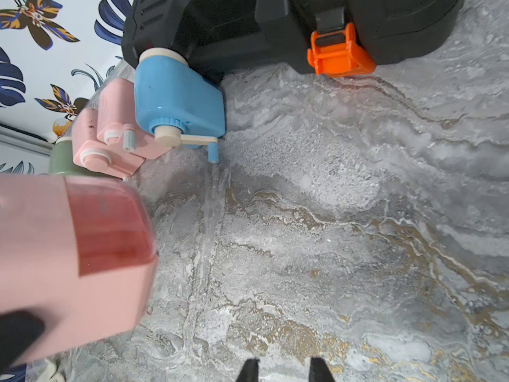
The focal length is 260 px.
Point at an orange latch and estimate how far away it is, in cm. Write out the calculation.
Pixel: (343, 59)
Endpoints: (308, 60), (361, 47)
Span in pixels = √((361 − 308)² + (60 − 47)²) = 55 px
Real span ≈ 3.9 cm
Distance = focal length × real span ÷ span in pixels = 260 × 3.9 ÷ 55 = 18.4 cm
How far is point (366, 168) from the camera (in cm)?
20.4
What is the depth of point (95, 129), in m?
0.35
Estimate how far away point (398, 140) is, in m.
0.19
